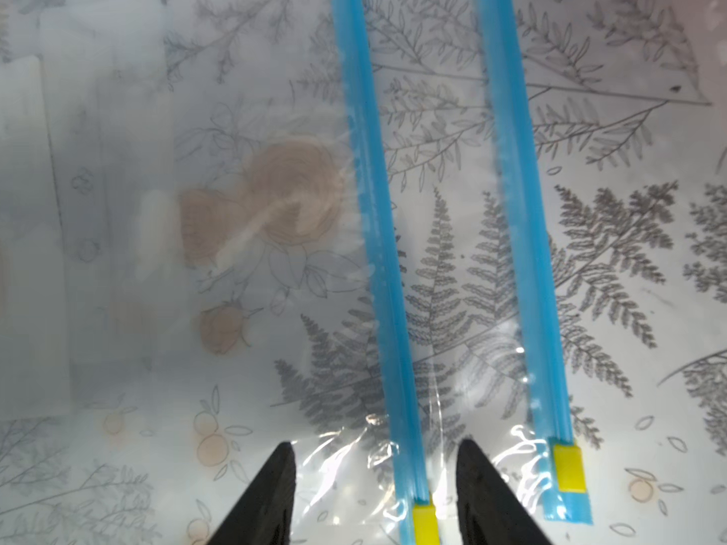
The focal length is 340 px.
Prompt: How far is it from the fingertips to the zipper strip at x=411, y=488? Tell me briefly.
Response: It's 4.1 centimeters.

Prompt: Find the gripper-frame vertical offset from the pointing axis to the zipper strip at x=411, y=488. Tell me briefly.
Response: Shift 3.6 centimeters down.

